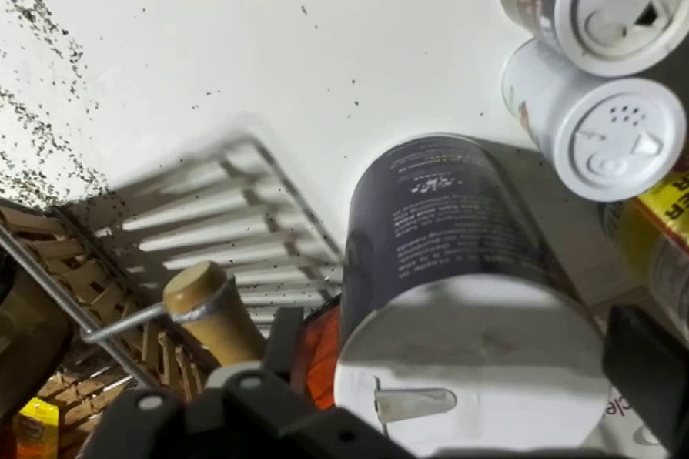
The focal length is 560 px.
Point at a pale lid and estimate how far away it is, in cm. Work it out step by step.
Location: (469, 369)
Endpoints: (335, 373), (600, 355)
Size in pixels = √((600 − 335)² + (373 − 355)²) = 266 px
True size ≈ 7.6 cm
Distance = focal length × true size / size in pixels = 560 × 7.6 / 266 = 16.0 cm
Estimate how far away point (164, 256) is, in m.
0.310
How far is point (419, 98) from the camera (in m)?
0.261
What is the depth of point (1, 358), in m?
0.262
